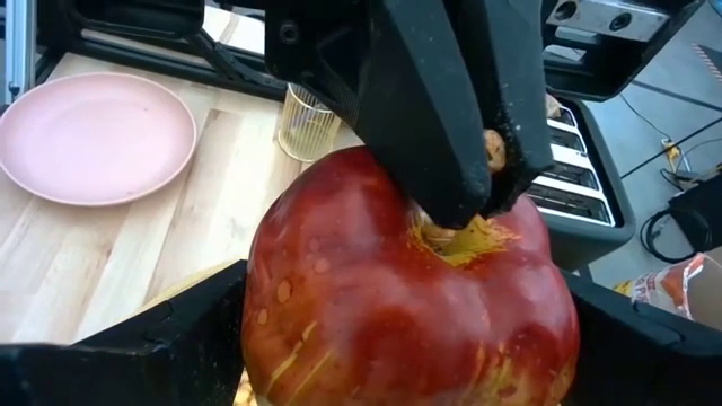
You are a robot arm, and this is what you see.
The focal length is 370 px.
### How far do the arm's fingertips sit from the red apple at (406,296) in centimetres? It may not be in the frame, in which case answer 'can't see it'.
4.9 cm

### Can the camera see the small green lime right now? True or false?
False

